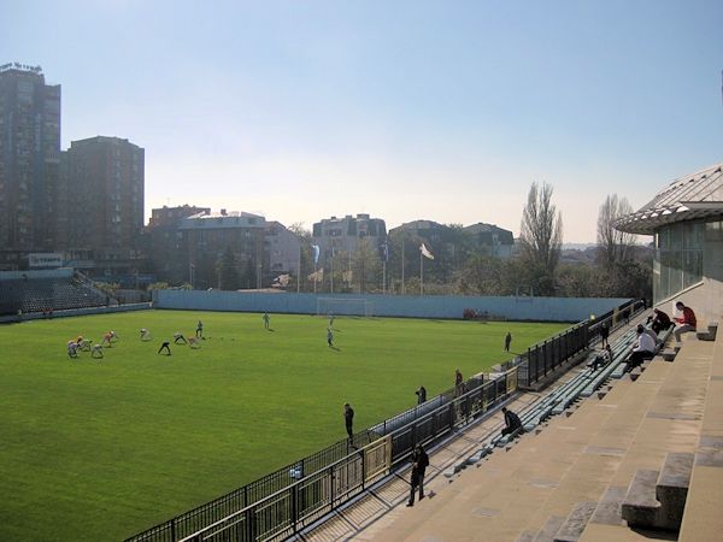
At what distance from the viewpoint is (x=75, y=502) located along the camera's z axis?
576 inches

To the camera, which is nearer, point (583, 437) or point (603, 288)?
point (583, 437)

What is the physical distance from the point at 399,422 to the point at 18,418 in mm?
12712

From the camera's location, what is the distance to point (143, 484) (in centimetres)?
1584

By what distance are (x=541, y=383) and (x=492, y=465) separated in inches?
579

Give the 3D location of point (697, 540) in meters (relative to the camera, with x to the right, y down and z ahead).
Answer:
(2.39, 1.91, 4.91)

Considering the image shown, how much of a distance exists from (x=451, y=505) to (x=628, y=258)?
71.9m

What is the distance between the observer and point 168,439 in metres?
20.1

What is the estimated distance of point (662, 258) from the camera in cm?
3127

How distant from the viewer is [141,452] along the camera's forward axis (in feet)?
61.1

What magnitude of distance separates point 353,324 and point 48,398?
111 feet

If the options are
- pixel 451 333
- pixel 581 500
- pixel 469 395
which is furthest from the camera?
pixel 451 333

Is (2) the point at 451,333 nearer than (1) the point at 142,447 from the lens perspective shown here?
No

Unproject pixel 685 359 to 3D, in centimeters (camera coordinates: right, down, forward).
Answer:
(768, 210, 1641)

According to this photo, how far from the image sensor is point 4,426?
842 inches

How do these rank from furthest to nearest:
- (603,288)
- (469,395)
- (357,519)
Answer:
(603,288) > (469,395) > (357,519)

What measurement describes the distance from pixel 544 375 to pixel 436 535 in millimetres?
20648

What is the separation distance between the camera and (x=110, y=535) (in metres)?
12.9

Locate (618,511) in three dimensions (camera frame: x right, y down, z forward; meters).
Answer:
(2.56, 2.40, 6.88)

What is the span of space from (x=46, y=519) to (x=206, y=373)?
18447mm

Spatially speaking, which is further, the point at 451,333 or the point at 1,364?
the point at 451,333

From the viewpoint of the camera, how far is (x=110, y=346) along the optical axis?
42250 millimetres

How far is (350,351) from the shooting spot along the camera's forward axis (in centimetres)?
4066
